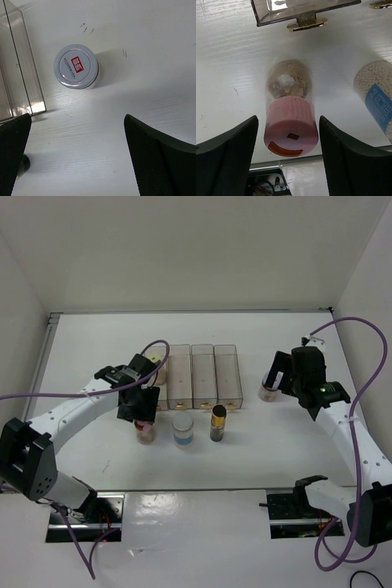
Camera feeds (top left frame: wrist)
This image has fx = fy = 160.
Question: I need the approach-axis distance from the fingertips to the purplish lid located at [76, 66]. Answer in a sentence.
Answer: The purplish lid located at [76, 66] lies ahead of the gripper tips, along the gripper axis, by 0.09 metres.

